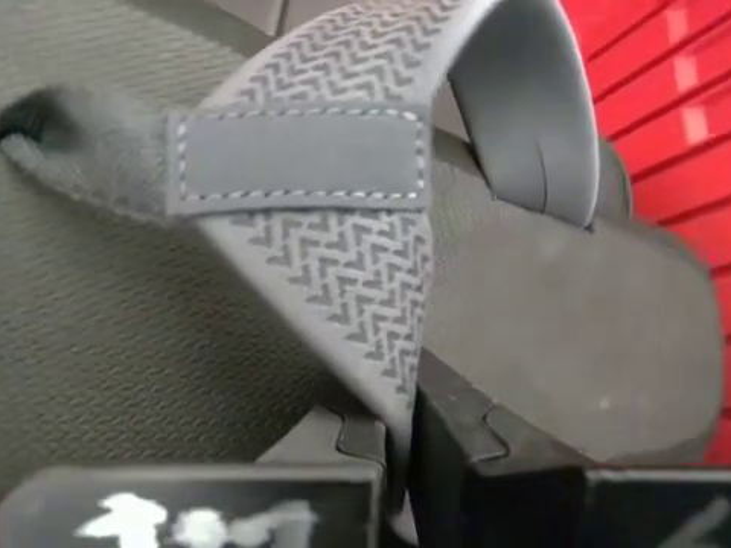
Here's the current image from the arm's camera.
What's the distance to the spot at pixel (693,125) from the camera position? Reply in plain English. The spot at pixel (693,125) appears at a camera distance of 23.8 cm.
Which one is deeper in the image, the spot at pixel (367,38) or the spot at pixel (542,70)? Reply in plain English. For the spot at pixel (542,70) versus the spot at pixel (367,38), the deeper object is the spot at pixel (542,70).
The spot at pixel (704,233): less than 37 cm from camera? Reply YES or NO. YES.
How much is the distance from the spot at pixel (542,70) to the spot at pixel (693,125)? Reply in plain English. The real-world distance between the spot at pixel (542,70) and the spot at pixel (693,125) is approximately 15.1 cm.
